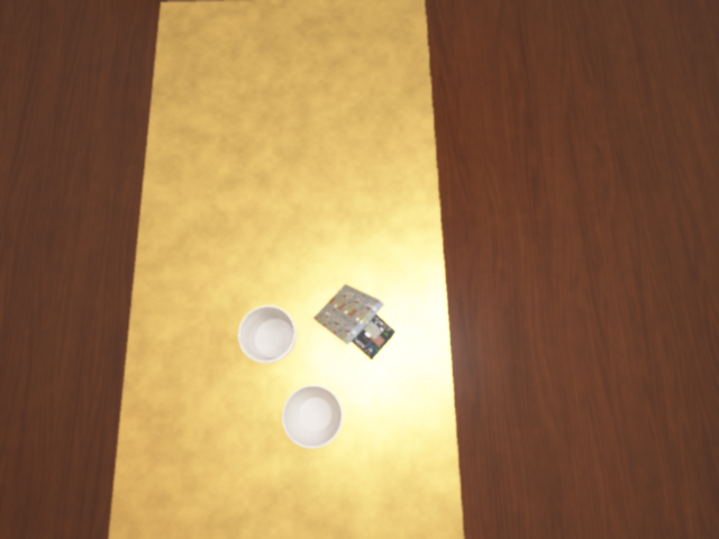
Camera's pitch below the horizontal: 76 degrees
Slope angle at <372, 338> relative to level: 0 degrees
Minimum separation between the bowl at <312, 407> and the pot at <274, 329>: 74 millimetres
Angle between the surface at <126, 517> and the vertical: 90 degrees
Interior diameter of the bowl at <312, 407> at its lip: 125 millimetres
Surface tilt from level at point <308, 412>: 0 degrees
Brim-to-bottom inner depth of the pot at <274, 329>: 97 millimetres
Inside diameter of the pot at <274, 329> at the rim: 119 millimetres
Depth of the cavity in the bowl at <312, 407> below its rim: 66 millimetres
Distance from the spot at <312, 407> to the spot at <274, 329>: 202 millimetres
